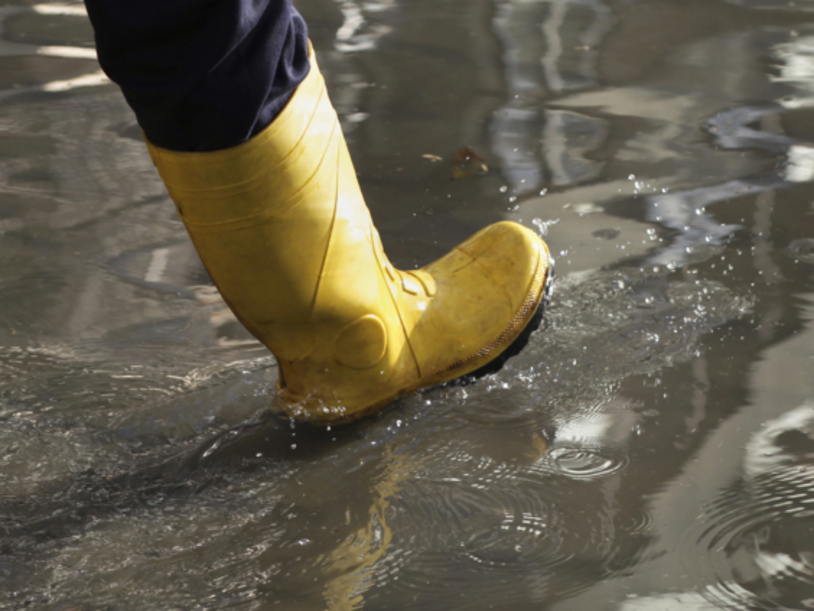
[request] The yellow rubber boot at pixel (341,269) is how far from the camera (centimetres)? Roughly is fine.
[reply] 148 cm
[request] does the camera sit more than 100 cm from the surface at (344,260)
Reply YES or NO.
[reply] YES
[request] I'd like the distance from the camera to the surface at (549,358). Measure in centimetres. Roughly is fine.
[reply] 165 cm
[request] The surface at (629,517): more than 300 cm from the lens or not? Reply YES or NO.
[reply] NO
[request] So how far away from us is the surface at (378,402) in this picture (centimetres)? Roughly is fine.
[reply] 156 cm
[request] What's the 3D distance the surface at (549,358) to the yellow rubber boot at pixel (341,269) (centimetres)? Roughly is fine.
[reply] 28 cm
